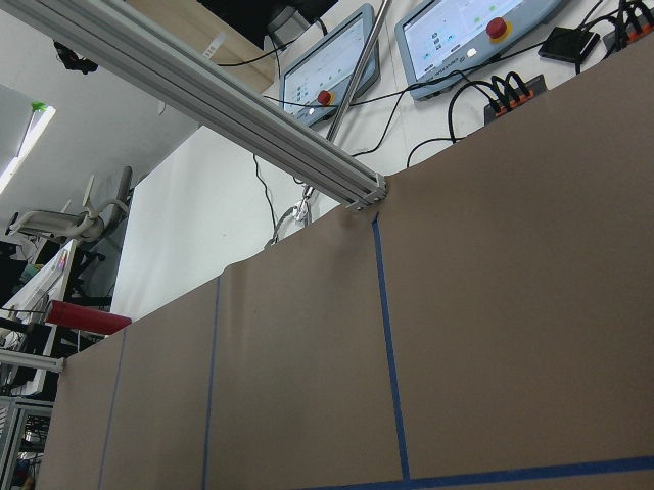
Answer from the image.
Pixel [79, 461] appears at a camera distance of 43.9 inches.
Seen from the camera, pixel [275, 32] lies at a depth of 63.1 inches.
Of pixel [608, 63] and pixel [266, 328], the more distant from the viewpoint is pixel [266, 328].
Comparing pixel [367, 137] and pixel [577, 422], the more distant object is pixel [367, 137].
